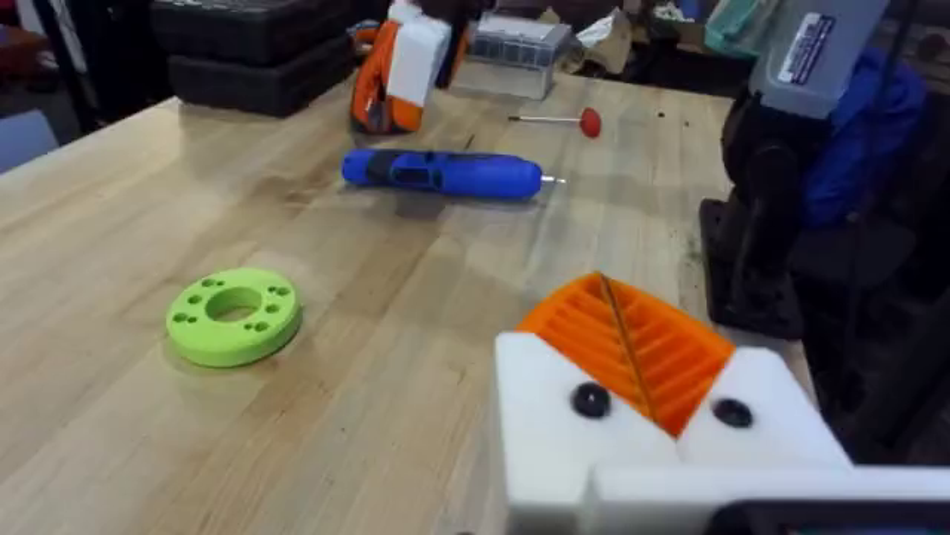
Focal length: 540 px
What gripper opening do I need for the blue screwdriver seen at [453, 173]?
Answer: about 4 cm
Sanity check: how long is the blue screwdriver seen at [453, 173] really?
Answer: about 24 cm
